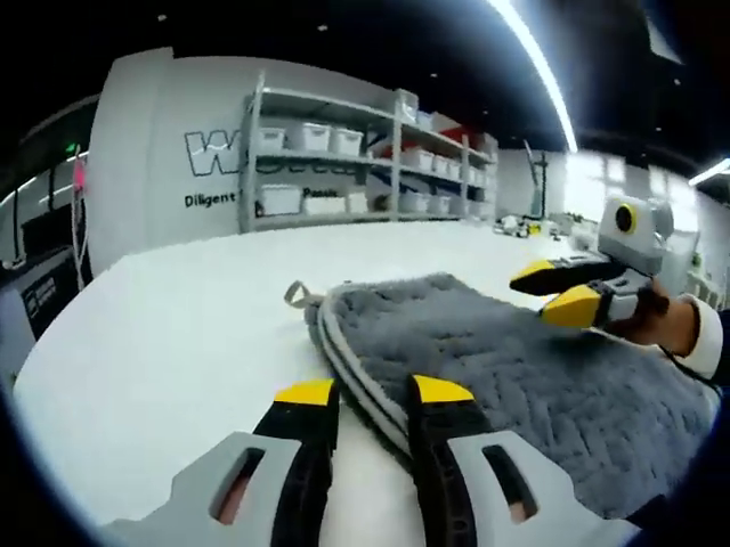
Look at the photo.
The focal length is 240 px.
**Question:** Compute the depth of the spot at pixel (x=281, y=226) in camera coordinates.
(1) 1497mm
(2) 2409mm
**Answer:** 2

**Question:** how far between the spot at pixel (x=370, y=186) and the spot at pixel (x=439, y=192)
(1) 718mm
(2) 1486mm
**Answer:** 2

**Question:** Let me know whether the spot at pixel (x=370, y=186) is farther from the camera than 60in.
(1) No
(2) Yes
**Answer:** 2

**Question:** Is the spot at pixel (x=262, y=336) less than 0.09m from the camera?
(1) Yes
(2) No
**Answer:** 2

